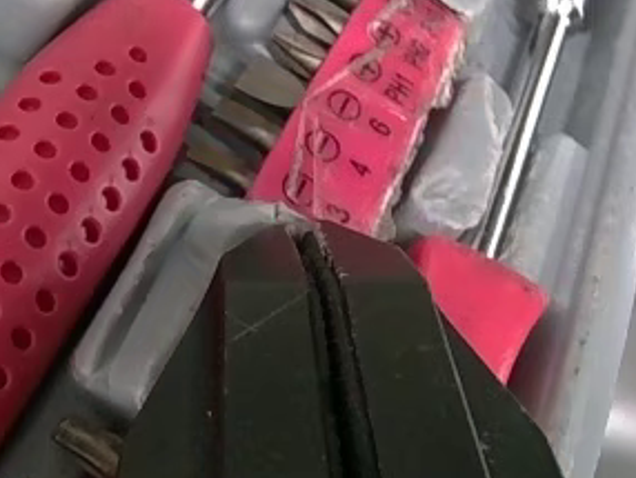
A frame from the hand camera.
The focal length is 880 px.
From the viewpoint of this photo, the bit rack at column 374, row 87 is 0.12 m away.
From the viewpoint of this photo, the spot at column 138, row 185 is 0.10 m away.
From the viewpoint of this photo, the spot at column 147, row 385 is 0.09 m away.
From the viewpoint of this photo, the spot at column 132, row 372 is 0.09 m away.
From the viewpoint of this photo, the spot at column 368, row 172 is 0.11 m away.
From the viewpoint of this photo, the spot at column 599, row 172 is 0.13 m away.
